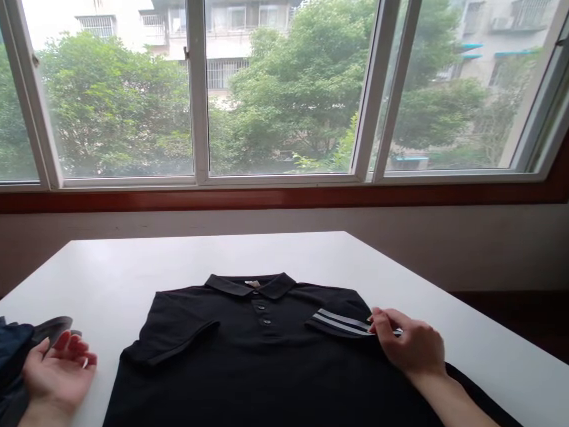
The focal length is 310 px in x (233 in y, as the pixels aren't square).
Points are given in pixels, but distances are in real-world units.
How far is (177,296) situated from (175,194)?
3.147 feet

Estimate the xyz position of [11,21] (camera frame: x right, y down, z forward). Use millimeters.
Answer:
(-988, -955, 956)

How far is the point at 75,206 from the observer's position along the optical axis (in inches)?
54.92

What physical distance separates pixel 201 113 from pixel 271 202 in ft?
2.18

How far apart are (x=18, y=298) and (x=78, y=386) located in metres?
0.36

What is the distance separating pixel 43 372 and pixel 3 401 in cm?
6.3

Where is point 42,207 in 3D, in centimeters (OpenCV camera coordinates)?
(-122.3, -4.9, 134.2)

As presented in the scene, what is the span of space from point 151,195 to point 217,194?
32.8 cm

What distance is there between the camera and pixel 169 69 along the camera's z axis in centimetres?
686.4

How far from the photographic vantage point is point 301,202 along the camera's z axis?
5.456 feet

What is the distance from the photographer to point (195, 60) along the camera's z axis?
1.18m

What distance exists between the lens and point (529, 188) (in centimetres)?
192.9

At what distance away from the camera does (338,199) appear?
5.496ft

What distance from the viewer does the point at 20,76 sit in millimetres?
1042

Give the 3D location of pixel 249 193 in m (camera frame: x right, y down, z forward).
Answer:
(-0.175, -0.129, 1.550)

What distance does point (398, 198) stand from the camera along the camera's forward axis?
176.1 cm

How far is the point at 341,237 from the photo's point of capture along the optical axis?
1049 millimetres
